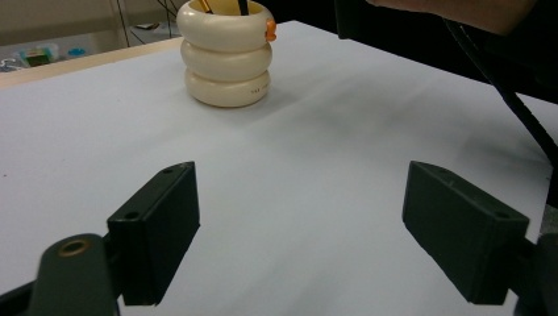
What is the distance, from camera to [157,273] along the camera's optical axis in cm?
7.0

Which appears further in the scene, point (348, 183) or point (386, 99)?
point (386, 99)

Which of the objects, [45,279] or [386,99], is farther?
[386,99]

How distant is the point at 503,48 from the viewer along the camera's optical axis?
0.247m

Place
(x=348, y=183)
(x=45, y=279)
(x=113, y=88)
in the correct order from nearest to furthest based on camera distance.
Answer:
(x=45, y=279) → (x=348, y=183) → (x=113, y=88)

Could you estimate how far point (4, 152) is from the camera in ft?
0.795

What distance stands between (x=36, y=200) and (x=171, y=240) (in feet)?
0.650

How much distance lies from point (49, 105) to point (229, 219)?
24.4 cm

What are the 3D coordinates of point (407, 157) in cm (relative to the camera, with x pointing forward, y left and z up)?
(29.5, -13.3, 0.1)

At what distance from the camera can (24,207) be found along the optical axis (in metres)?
0.203

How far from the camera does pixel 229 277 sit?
0.594 ft

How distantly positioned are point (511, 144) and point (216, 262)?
356 millimetres

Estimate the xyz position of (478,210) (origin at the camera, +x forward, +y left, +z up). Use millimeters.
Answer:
(70, -50, -13)

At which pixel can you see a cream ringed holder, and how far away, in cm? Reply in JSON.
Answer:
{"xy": [227, 67], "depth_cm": 29.3}

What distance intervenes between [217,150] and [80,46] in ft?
5.911

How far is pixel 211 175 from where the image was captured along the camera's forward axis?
0.811ft

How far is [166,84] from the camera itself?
36.1 cm

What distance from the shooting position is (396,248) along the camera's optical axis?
210 millimetres
